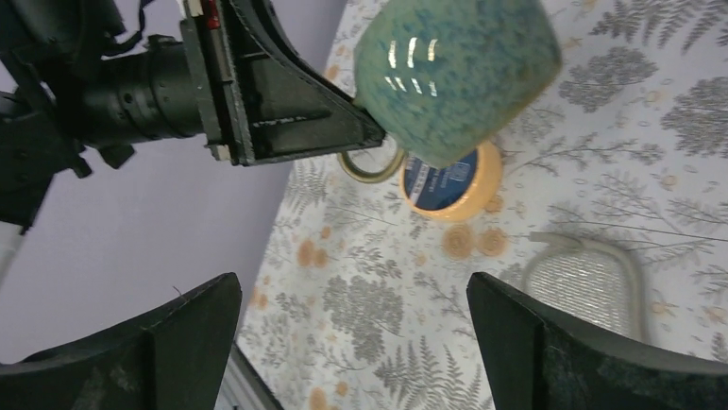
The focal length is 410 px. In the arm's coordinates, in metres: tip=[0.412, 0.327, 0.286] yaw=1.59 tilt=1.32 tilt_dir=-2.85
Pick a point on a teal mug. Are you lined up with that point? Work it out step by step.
Teal mug: pixel (459, 57)
Going straight down, the gripper lands at: (602, 329)
Error right in the image ≈ 0.030 m (measured in the arm's xy plane; from this camera angle, the point appears left of the landing spot)
Error up in the image ≈ 0.107 m
Image right, in the arm's axes = (cos(yaw), sin(yaw)) = (cos(1.59), sin(1.59)) = (-0.019, 1.000)
Image up, in the arm's axes = (-sin(yaw), cos(yaw)) = (-1.000, -0.019)
Move = error right * image right + error up * image up = 0.030 * (-0.019, 1.000) + 0.107 * (-1.000, -0.019) = (-0.108, 0.028) m
Target = tip + move = (0.412, 0.327) + (-0.108, 0.028) = (0.304, 0.355) m
Length of the move = sqrt((-0.108)^2 + 0.028^2) = 0.112 m
Lined up (within 0.02 m)? 0.112 >= 0.02, so no
